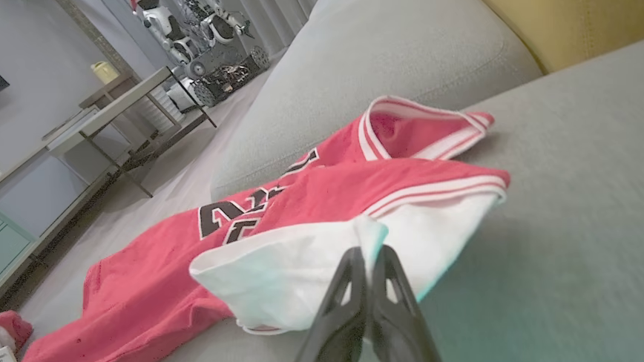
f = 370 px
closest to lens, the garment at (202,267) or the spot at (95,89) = garment at (202,267)
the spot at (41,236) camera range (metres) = 2.15
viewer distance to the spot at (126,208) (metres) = 2.27
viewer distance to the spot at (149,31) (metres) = 3.60
